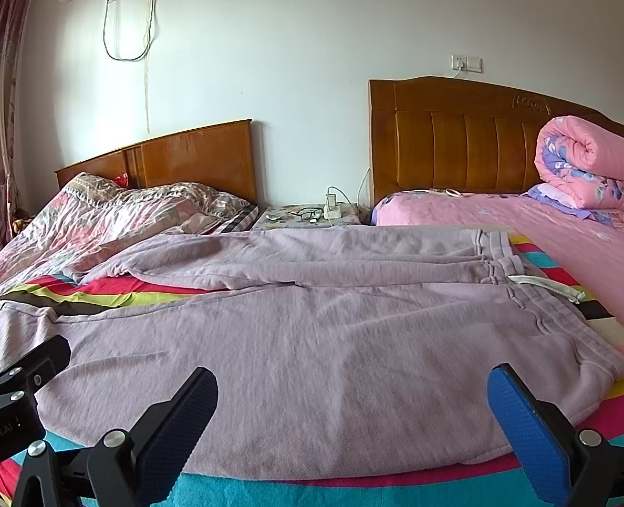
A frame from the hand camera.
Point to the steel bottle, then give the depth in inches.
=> can't see any steel bottle
